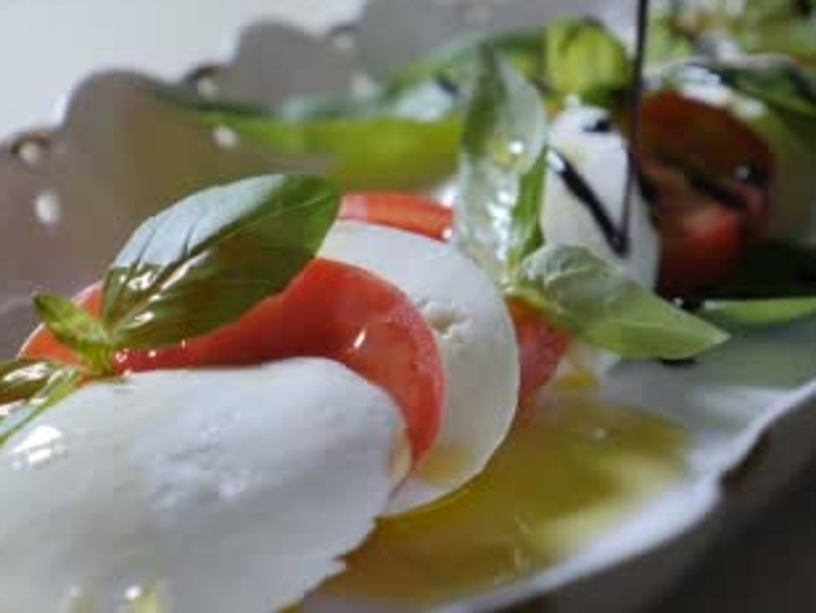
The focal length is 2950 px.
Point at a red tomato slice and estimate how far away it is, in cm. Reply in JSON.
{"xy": [312, 328], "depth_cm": 43.9}
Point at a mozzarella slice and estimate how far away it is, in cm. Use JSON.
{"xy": [458, 347], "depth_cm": 44.2}
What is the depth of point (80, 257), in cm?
52.6
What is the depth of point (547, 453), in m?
0.452
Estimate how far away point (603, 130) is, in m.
0.524
